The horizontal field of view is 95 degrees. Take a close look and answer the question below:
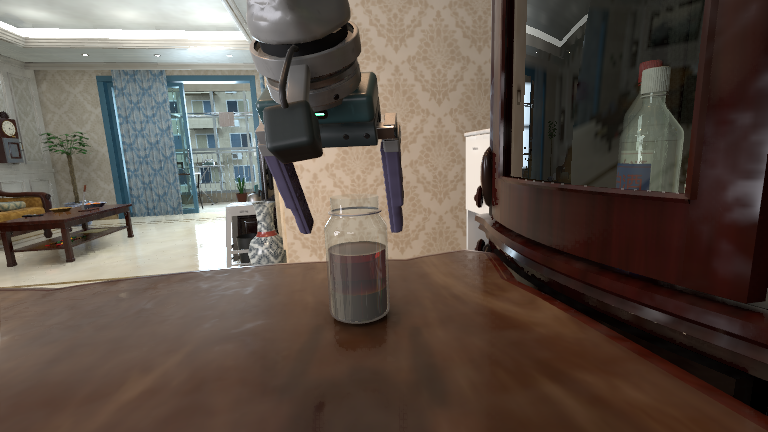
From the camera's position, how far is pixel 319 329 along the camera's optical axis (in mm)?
353

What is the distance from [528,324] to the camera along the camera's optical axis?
1.140 feet

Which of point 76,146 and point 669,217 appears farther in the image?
point 76,146

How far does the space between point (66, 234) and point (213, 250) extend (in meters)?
1.369

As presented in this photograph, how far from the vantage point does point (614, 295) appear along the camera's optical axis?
38.9cm

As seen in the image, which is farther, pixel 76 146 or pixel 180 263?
pixel 76 146

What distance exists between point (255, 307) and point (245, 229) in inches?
129.85

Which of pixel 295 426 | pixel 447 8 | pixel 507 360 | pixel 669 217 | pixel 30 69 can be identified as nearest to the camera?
pixel 295 426

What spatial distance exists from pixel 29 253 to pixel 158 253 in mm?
1633

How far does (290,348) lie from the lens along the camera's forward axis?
320 mm

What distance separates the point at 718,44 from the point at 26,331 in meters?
0.705

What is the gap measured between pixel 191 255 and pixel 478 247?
368.4 cm

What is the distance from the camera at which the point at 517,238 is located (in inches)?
22.35

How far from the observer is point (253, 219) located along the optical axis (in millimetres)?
3489

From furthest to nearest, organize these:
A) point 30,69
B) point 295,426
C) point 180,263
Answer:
point 30,69
point 180,263
point 295,426

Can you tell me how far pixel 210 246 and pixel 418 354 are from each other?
4271mm

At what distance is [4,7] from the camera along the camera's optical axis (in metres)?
4.312

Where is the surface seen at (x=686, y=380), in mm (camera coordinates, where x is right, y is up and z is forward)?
(218, -119, 256)

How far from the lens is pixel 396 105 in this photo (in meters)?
2.301

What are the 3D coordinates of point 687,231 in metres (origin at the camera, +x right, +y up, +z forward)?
(0.275, -0.014, 0.322)

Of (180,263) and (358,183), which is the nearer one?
(358,183)

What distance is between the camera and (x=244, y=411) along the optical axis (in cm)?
24.2

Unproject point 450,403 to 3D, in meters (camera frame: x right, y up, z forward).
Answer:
(0.045, -0.128, 0.242)
